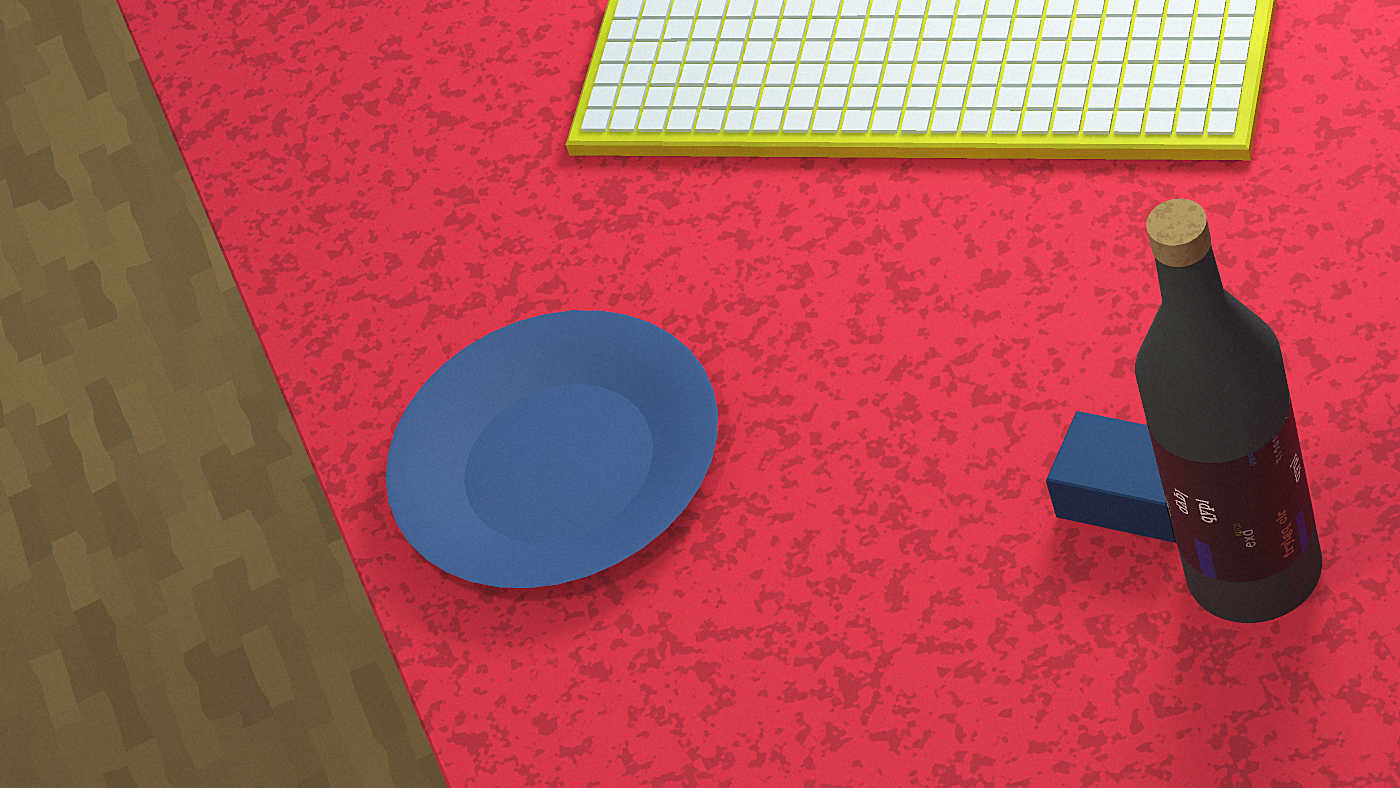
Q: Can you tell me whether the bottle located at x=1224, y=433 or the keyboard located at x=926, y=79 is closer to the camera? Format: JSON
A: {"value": "bottle"}
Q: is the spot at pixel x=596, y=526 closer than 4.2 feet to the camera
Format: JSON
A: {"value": false}
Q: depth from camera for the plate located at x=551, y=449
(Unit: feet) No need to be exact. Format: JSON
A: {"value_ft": 8}
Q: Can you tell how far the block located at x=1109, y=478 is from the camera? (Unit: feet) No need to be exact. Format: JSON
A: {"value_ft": 7}
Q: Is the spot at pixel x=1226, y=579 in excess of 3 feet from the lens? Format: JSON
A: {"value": true}
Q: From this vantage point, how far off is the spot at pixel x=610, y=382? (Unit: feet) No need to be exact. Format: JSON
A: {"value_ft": 8}
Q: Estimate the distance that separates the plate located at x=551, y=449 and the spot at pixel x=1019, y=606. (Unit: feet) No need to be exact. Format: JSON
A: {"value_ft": 1}
